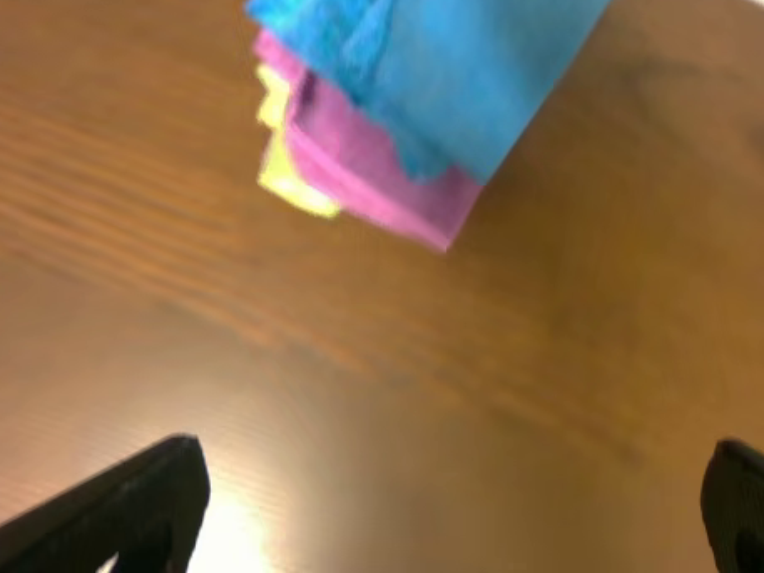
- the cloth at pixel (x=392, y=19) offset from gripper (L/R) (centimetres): left: 2.5
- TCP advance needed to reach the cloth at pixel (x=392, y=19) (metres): 0.188
